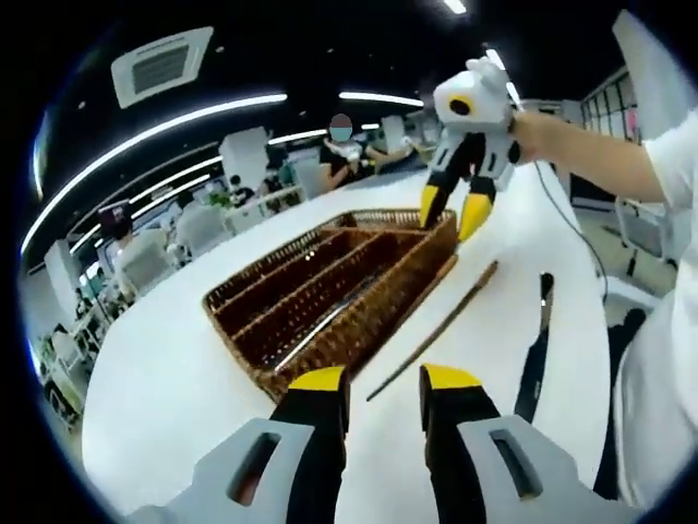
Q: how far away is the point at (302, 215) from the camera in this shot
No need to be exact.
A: It's about 84 centimeters away.
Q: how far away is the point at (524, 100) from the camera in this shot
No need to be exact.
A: It's about 304 centimeters away.
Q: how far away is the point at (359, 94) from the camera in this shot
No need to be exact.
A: It's about 338 centimeters away.
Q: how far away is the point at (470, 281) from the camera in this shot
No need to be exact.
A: It's about 26 centimeters away.
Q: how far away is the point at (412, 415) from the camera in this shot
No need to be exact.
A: It's about 14 centimeters away.
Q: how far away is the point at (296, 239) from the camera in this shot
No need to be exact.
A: It's about 40 centimeters away.
